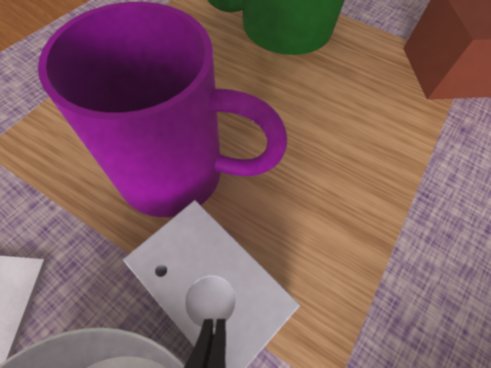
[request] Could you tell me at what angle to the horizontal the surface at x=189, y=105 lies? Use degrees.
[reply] 90
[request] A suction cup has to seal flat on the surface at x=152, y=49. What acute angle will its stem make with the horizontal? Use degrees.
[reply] 0
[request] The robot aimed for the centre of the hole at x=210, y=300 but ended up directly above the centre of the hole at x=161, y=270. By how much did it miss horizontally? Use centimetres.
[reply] 2.6
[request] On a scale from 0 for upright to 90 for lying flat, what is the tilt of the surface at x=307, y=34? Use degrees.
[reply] 3
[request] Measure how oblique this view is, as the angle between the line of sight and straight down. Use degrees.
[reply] 28
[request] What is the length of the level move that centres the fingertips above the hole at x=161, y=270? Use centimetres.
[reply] 3.8
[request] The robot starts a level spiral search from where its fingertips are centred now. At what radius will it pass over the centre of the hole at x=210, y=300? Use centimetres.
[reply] 1.4
